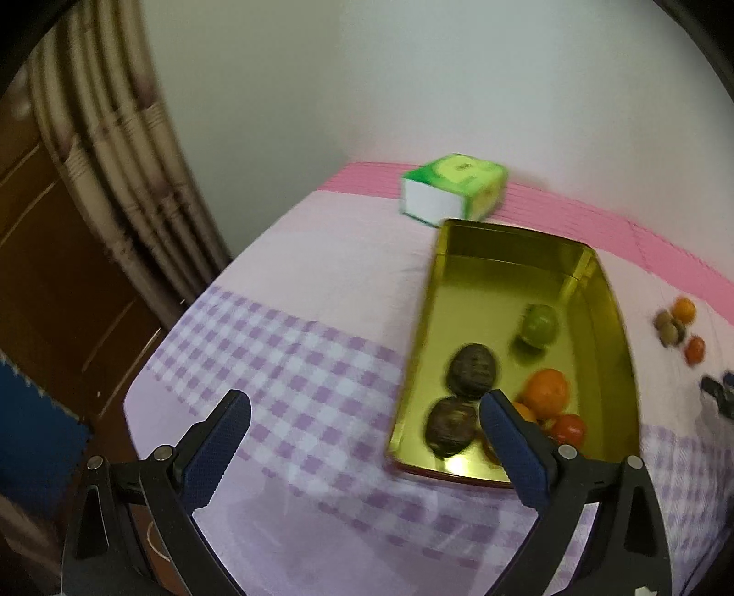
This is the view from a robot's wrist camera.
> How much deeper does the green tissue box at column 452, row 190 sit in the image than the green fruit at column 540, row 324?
about 0.09 m
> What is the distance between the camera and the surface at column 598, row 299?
about 0.20 m
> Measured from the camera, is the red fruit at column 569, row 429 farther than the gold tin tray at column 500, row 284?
nope
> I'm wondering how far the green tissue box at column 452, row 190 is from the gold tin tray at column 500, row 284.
about 0.12 m
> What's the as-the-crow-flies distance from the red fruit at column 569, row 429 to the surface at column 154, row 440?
about 0.34 m
